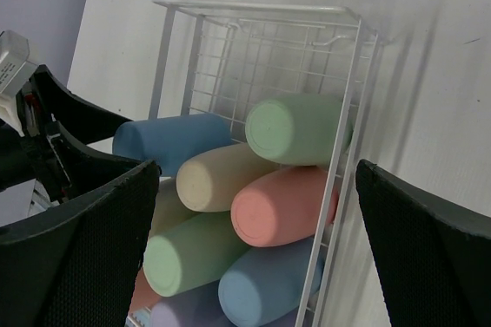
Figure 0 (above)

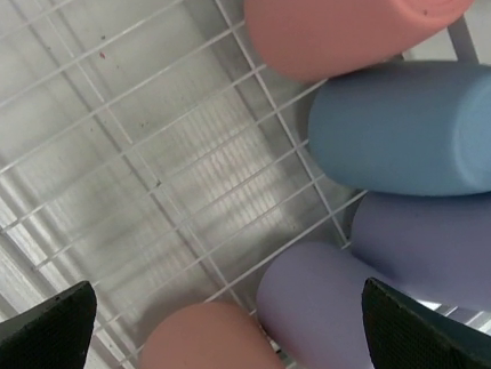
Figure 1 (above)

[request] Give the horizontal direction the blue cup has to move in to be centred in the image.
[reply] left
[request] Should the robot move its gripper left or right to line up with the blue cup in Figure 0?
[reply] left
